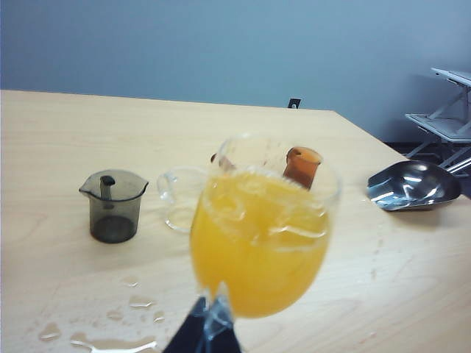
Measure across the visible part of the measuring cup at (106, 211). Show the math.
Real span ≈ 7.9 cm
Edges: (100, 240), (117, 170)
Span in the image = √((117 - 100)² + (240 - 170)²) = 72 px
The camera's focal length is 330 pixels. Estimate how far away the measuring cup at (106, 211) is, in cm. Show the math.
Depth = focal length · real span / span in the image = 330 · 7.9 / 72 = 36.2 cm
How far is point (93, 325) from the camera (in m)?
0.280
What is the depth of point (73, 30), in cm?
149.1
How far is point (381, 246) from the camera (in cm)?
47.6
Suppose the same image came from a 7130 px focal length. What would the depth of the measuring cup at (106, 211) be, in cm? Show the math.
Depth = focal length · real span / span in the image = 7130 · 7.9 / 72 = 782.3 cm
